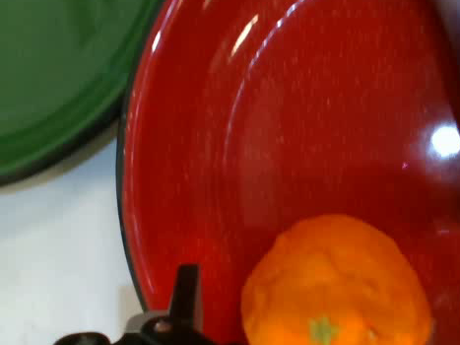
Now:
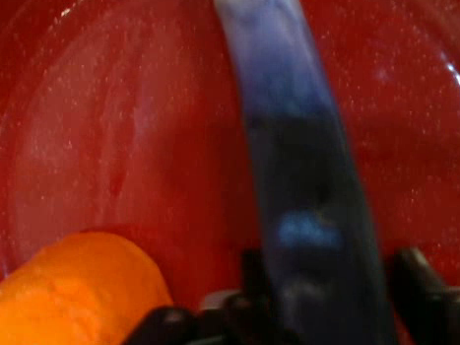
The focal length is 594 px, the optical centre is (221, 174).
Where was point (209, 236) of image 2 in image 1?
[435, 203]
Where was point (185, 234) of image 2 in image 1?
[410, 205]
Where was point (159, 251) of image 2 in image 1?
[386, 226]
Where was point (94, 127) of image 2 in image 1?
[303, 118]
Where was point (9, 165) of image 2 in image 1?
[227, 166]
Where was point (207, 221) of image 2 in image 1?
[431, 189]
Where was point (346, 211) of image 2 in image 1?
out of view
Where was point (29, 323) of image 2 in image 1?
[314, 293]
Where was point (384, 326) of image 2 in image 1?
out of view
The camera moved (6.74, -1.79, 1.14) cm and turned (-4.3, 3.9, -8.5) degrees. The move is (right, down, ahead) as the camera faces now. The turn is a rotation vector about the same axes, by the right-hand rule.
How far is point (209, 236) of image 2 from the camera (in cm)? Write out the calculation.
Match in image 1: (435, 203)
Lens distortion: small
Without the rotation = (435, 203) rotated by (4.3, -3.9, 8.5) degrees = (387, 186)
Shift in x = 387 - 209 = 178 px
Pixels from centre = 387 - 221 = 166 px
Depth = (focal length * move right - pixels from centre * move ahead) / shift = (594 * 6.74 - 166 * 1.14) / 178 = (4003.56 - 189.24) / 178 = 3814.32 / 178 = 21.4 cm
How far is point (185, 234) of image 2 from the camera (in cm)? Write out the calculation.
Match in image 1: (410, 205)
Lens distortion: small
Without the rotation = (410, 205) rotated by (4.3, -3.9, 8.5) degrees = (363, 184)
Shift in x = 363 - 185 = 178 px
Pixels from centre = 363 - 221 = 142 px
Depth = (focal length * move right - pixels from centre * move ahead) / shift = (594 * 6.74 - 142 * 1.14) / 178 = (4003.56 - 161.88) / 178 = 3841.68 / 178 = 21.6 cm
